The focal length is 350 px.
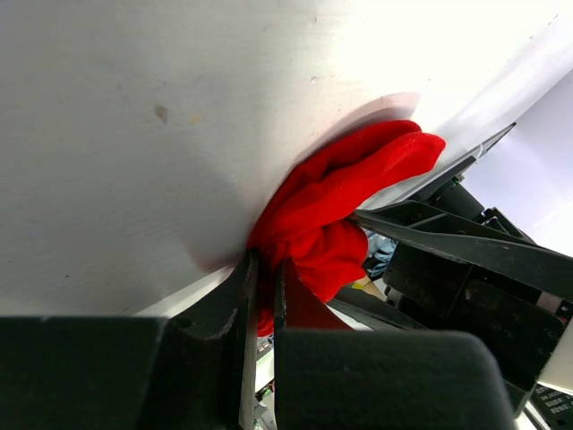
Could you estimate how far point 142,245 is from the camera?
0.09m

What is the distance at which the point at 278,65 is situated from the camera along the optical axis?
6.5cm

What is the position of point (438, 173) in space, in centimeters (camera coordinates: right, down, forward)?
(18.6, -5.3, 42.4)

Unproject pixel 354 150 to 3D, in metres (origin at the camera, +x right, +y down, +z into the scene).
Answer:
(0.025, -0.024, 0.124)

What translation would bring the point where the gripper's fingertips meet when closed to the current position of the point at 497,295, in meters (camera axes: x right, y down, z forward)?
(0.128, 0.027, 0.050)

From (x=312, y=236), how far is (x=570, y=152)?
661 millimetres

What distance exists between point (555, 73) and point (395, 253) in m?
0.36

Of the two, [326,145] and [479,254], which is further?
[479,254]

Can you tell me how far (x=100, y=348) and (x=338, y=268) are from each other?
0.471 ft

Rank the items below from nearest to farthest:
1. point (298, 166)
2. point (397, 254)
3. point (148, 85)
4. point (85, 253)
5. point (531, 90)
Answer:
point (148, 85)
point (85, 253)
point (298, 166)
point (397, 254)
point (531, 90)

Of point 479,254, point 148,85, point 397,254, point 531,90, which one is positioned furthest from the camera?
point 531,90

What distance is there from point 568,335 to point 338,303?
0.12 meters

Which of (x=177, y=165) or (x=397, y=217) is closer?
(x=177, y=165)

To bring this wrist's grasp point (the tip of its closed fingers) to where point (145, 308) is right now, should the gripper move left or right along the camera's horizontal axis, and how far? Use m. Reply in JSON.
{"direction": "left", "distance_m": 0.043}

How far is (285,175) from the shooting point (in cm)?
10.9

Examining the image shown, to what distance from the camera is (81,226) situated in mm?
64

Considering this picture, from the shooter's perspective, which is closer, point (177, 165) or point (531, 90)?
point (177, 165)

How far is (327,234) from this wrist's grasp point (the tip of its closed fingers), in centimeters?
3.0

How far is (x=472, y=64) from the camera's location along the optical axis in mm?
149

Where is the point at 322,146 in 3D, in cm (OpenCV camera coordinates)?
(1.2, -2.3, 11.2)

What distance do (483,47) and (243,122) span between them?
4.86 inches

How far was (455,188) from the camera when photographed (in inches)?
18.31

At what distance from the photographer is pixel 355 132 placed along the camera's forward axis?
11.9 cm

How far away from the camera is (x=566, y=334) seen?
182 millimetres

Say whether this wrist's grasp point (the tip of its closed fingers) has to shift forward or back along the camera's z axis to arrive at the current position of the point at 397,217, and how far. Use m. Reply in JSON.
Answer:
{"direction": "forward", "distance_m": 0.072}

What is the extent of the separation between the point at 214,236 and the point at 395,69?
0.241ft

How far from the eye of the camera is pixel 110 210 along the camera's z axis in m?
0.07
